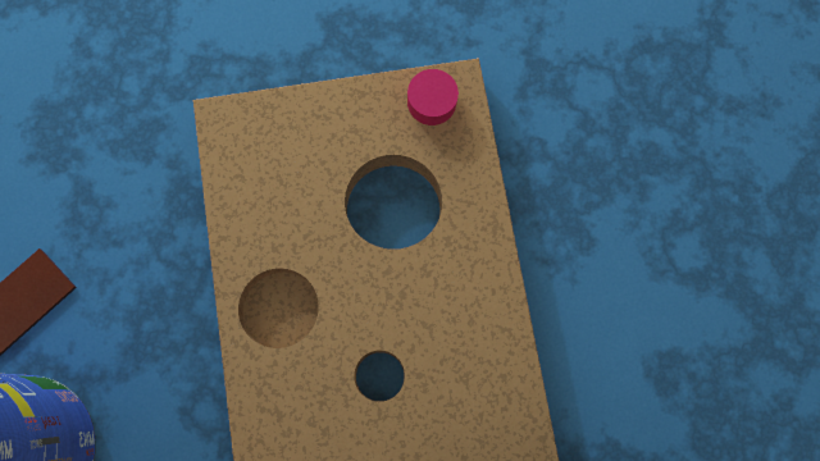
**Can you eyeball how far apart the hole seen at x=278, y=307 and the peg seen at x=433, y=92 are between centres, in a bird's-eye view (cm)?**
14

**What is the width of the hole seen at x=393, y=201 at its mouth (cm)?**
5

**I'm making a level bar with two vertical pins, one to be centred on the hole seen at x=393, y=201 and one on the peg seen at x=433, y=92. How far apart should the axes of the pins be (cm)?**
6

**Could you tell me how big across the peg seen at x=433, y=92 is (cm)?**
3

